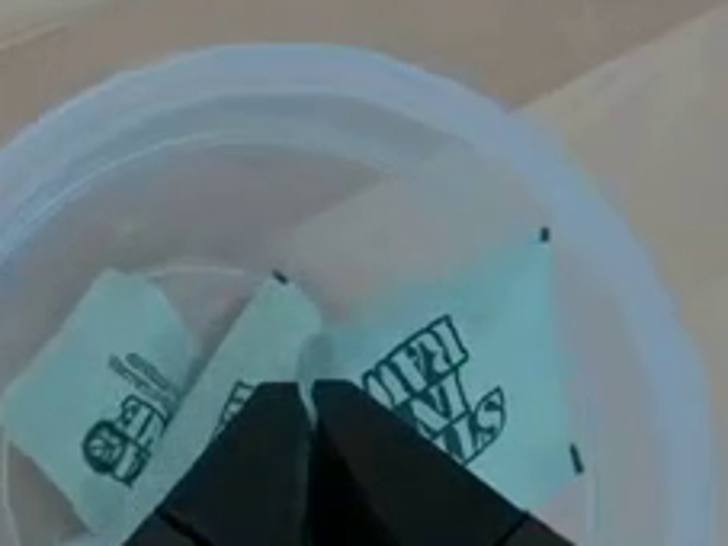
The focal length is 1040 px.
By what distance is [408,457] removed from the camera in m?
0.088

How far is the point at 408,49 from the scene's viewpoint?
0.645 feet

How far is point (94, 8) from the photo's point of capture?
6.84 inches

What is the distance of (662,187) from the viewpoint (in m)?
0.215

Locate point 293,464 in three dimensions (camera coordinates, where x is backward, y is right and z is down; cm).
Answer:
(-8.5, -0.6, 1.5)

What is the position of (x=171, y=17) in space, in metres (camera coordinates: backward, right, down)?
(-0.179, -0.034, -0.045)

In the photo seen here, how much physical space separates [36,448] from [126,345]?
0.84 inches

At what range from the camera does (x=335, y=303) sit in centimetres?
17.8

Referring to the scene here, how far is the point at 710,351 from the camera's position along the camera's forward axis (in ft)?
0.702

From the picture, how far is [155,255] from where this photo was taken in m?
0.167

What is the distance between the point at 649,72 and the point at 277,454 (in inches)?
6.11

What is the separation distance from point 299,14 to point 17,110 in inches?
2.16

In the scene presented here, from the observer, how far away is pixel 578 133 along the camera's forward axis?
20.9 centimetres

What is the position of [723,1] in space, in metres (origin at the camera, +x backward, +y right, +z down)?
(-0.227, 0.072, -0.056)

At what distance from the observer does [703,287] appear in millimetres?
215
